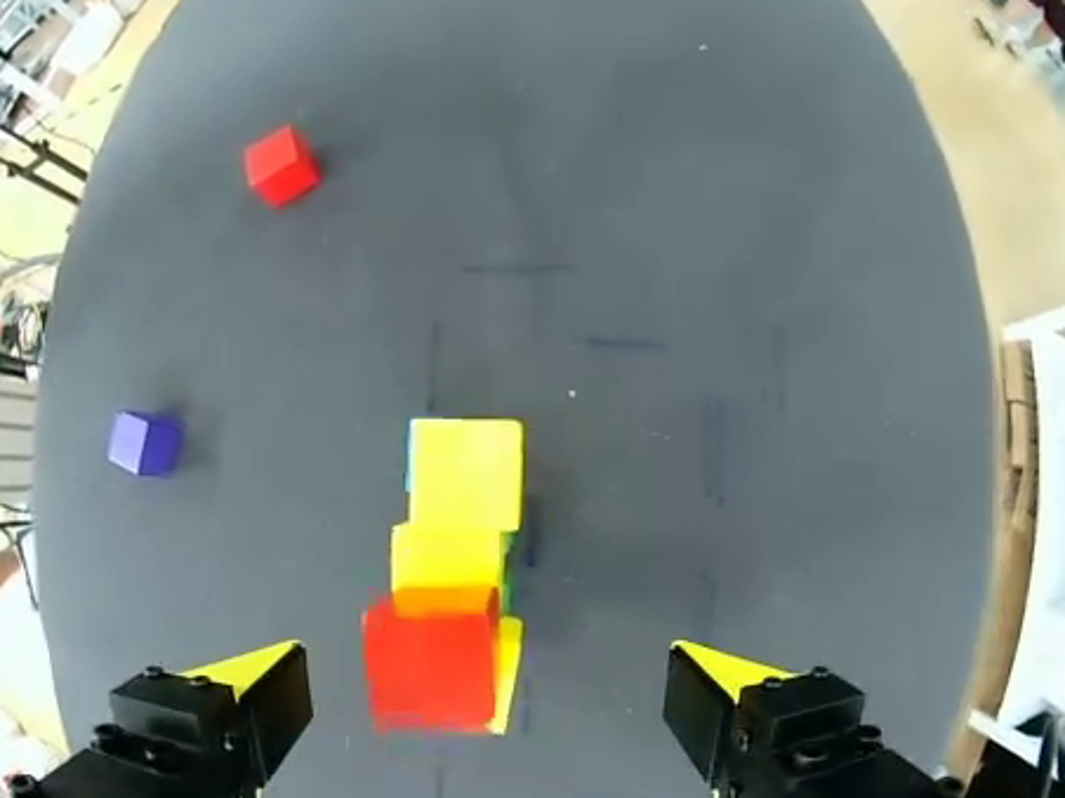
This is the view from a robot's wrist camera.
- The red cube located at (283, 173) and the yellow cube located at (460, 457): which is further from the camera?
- The red cube.
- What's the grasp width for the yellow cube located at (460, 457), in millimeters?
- About 31mm.
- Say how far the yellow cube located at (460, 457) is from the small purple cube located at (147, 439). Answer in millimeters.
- About 191mm.
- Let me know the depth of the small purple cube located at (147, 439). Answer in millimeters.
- About 211mm.
